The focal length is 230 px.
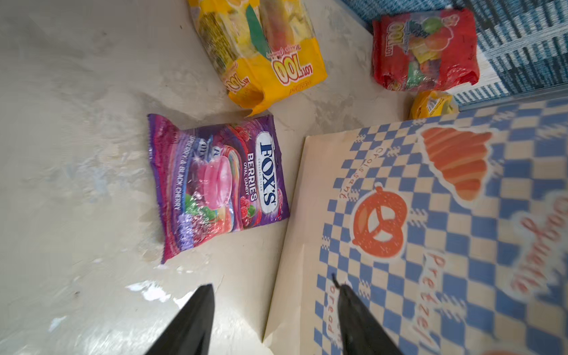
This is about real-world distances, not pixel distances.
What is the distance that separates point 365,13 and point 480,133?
415 millimetres

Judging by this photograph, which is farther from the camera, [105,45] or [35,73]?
[105,45]

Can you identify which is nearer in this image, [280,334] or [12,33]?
[12,33]

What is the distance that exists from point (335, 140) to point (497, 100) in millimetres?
710

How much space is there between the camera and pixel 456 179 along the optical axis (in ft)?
0.524

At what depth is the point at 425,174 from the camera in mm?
176

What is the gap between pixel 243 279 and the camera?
0.946 feet

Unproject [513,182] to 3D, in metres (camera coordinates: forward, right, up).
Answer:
(0.138, 0.134, -0.003)

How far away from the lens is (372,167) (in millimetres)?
218

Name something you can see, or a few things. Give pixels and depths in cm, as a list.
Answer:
- mango packet (261,40): 25.0 cm

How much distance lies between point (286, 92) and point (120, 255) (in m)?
0.232

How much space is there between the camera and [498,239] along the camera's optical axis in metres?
0.134

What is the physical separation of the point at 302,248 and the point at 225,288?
0.343 feet

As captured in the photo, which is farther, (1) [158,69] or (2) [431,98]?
(2) [431,98]

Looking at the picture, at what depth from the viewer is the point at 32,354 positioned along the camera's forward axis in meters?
0.180

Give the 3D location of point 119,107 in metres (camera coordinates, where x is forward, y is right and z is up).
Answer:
(0.212, -0.162, 0.064)

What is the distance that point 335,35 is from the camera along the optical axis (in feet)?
1.292

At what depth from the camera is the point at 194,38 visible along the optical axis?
0.838 ft
